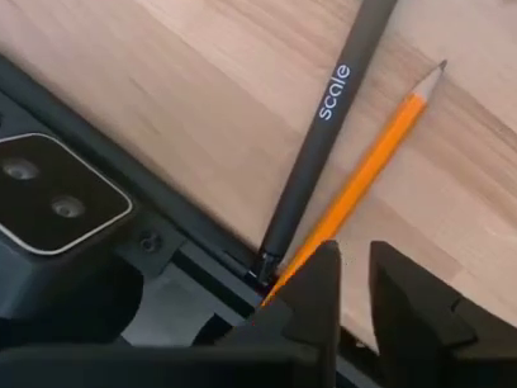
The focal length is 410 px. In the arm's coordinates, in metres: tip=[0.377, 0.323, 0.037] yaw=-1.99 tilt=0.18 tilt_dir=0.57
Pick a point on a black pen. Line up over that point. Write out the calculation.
Black pen: at (328, 126)
Going straight down, the gripper lands at: (360, 211)
Error right in the picture ≈ -0.011 m
Error up in the picture ≈ 0.030 m
Picture right, in the arm's axes = (cos(yaw), sin(yaw)) = (cos(-1.99), sin(-1.99)) = (-0.407, -0.913)
Picture up, in the arm's axes = (-sin(yaw), cos(yaw)) = (0.913, -0.407)
Move = error right × picture right + error up × picture up = -0.011 × (-0.407, -0.913) + 0.030 × (0.913, -0.407) = (0.032, -0.002) m
Target = tip + move = (0.377, 0.323) + (0.032, -0.002) = (0.409, 0.321) m
Distance to move = √(0.032² + (-0.002)²) = 0.032 m
Already lined up (within 0.02 m)? 0.032 ≥ 0.02, so no
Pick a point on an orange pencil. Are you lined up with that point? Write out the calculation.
Orange pencil: at (373, 157)
Going straight down, the gripper lands at: (360, 211)
Error right in the picture ≈ 0.003 m
Error up in the picture ≈ 0.020 m
Picture right, in the arm's axes = (cos(yaw), sin(yaw)) = (cos(-1.99), sin(-1.99)) = (-0.407, -0.913)
Picture up, in the arm's axes = (-sin(yaw), cos(yaw)) = (0.913, -0.407)
Move = error right × picture right + error up × picture up = 0.003 × (-0.407, -0.913) + 0.020 × (0.913, -0.407) = (0.017, -0.011) m
Target = tip + move = (0.377, 0.323) + (0.017, -0.011) = (0.394, 0.312) m
Distance to move = √(0.017² + (-0.011)²) = 0.02025 m
Lined up (within 0.02 m)? 0.02025 ≥ 0.02, so no
